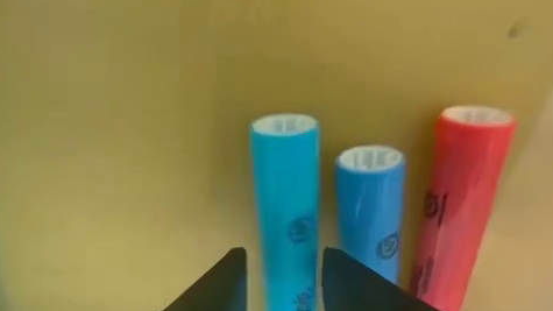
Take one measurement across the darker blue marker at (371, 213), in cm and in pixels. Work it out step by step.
Real span ≈ 1.7 cm
Opposite edges: (338, 212), (402, 215)
Span in pixels = √((402 - 338)² + (215 - 212)²) = 64 px
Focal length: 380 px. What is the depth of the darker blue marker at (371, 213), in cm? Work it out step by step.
Distance = focal length × real span / span in pixels = 380 × 1.7 / 64 = 10.1 cm
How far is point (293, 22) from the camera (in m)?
0.097
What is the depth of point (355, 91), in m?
0.105
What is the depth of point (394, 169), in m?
0.098
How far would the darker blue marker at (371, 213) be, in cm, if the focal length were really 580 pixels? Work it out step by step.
Distance = focal length × real span / span in pixels = 580 × 1.7 / 64 = 15.4 cm
